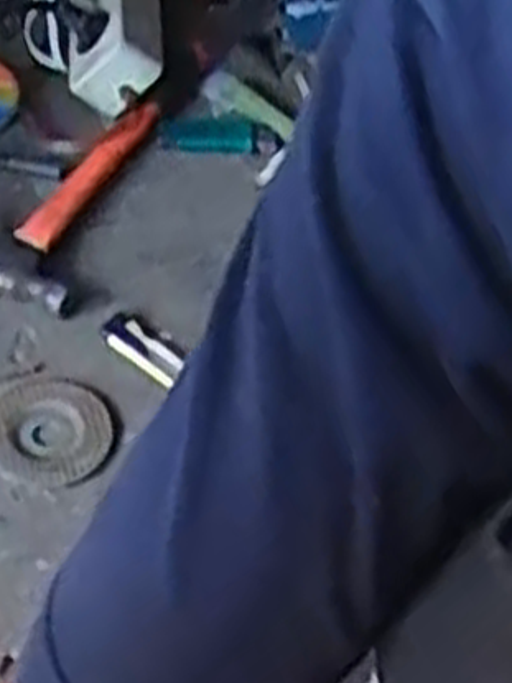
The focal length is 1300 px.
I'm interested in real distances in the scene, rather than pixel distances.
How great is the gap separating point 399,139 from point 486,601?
0.320 ft

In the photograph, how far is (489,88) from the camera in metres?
0.250

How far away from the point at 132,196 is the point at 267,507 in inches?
24.30

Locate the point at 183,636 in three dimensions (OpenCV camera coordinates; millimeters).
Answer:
(-17, 68, 297)

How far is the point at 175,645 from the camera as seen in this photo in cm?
29.7

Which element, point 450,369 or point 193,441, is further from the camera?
point 193,441

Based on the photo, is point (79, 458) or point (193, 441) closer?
point (193, 441)

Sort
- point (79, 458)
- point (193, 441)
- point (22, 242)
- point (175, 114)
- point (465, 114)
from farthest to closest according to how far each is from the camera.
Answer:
point (175, 114) → point (22, 242) → point (79, 458) → point (193, 441) → point (465, 114)

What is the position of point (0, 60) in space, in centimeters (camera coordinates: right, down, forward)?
(-19.1, -20.9, 97.9)

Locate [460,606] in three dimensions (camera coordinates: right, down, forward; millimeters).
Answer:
(44, 58, 284)

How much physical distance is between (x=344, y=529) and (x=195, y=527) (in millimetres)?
35

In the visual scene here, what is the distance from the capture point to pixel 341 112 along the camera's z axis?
0.280 m

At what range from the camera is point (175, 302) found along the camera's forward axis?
0.814m

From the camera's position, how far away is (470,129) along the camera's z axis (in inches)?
9.93

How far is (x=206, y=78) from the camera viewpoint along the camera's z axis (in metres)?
0.960

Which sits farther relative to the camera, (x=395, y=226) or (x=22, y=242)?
(x=22, y=242)

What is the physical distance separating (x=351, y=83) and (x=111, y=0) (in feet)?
2.332

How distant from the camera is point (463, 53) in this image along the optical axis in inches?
9.96

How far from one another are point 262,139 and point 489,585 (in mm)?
677

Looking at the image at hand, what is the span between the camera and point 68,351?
2.575 feet

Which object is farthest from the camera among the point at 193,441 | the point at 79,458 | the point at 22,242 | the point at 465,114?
the point at 22,242

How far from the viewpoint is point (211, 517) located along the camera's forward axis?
29.3cm

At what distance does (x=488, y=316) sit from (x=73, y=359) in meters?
0.536
